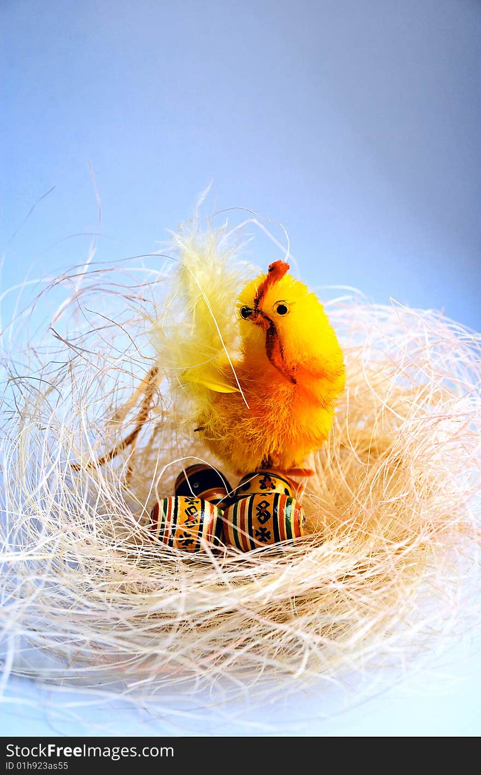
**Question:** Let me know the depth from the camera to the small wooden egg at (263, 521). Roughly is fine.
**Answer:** Around 26cm

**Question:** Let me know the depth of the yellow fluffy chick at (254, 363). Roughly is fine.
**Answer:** Around 28cm

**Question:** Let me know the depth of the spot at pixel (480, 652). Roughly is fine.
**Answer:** Around 26cm

